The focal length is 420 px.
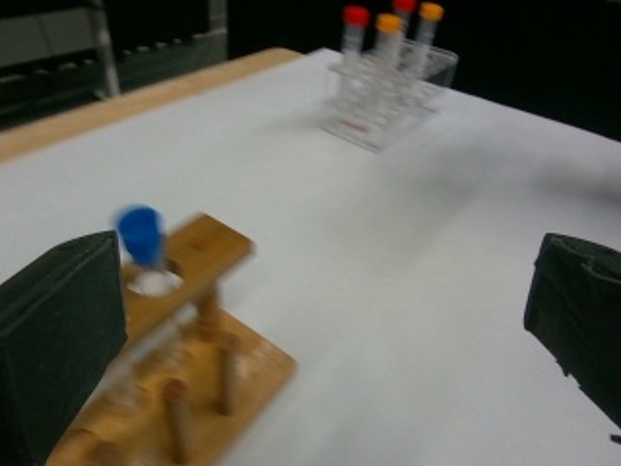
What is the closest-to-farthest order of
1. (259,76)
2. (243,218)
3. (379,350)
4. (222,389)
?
(222,389), (379,350), (243,218), (259,76)

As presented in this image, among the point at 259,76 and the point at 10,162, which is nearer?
the point at 10,162

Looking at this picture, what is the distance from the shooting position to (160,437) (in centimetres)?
19.3

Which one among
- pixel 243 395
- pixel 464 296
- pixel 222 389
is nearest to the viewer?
pixel 222 389

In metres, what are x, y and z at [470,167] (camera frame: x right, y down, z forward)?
(0.167, -0.068, 0.452)

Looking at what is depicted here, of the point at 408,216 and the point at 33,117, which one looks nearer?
the point at 408,216

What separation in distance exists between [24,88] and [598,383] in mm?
2274

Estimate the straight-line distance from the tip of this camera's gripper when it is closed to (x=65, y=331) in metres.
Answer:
0.065

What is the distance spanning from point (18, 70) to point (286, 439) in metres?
2.217

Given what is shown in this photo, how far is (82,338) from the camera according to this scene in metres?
0.069

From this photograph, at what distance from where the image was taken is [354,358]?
0.257m

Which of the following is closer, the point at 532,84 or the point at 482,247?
the point at 482,247

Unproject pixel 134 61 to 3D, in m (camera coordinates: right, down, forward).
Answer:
(-0.949, -0.927, 2.202)

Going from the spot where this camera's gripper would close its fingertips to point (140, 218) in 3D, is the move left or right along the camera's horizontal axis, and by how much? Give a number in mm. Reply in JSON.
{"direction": "left", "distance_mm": 65}

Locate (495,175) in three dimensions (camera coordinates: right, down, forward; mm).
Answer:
(190, -59, 446)

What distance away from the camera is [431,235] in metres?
0.357

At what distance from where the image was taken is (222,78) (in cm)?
62.2

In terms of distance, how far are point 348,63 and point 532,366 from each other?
32.2cm

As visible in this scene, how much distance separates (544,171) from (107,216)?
0.437 meters

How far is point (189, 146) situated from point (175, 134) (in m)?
0.027

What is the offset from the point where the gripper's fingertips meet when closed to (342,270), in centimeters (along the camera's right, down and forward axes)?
(2.0, 2.1, 20.1)

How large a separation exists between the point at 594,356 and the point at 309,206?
303 mm

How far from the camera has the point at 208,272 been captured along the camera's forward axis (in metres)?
0.182

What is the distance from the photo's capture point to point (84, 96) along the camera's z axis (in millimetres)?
1793

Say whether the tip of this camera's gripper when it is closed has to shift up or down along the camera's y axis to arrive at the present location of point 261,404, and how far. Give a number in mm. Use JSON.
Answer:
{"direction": "down", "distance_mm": 81}

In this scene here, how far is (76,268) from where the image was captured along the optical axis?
68mm

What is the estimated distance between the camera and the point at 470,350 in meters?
0.273
